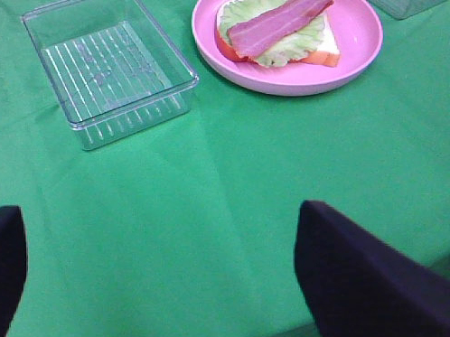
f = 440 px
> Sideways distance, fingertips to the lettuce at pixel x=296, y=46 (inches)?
6.2 inches right
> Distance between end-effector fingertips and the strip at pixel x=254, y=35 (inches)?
around 16.2 inches
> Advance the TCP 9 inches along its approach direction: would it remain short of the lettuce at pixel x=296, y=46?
yes
